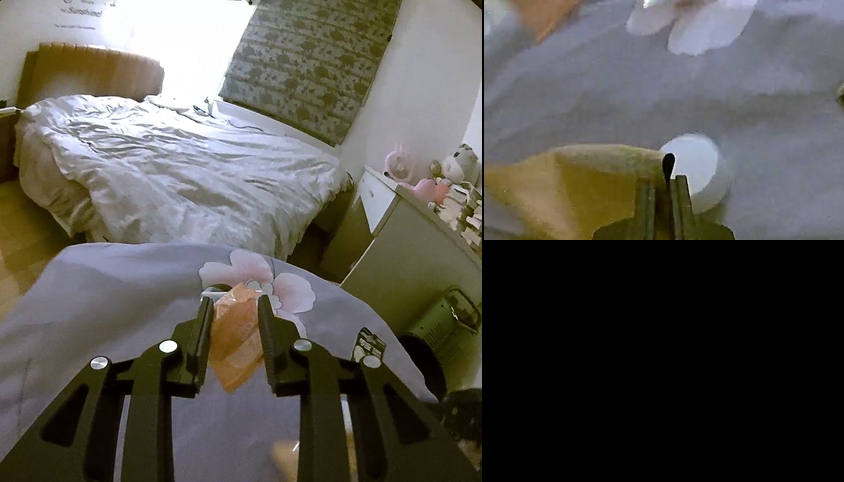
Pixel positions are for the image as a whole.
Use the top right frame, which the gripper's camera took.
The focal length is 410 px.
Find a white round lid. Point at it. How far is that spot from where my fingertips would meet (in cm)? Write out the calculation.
Where the fingertips would meet: at (658, 210), depth ≈ 12.9 cm
White round lid: at (697, 171), depth ≈ 19.4 cm
Forward = object depth − fingertip depth = 19.4 − 12.9 = 6.5 cm
Right of the fingertips ≈ 2.0 cm
Down from the fingertips ≈ -0.1 cm
Distance = √(forward² + right² + down²) = √(6.5² + 2.0² + (-0.1)²) = 6.8 cm
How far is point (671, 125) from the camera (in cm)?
24.0
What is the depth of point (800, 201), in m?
0.173
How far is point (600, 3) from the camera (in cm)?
37.0
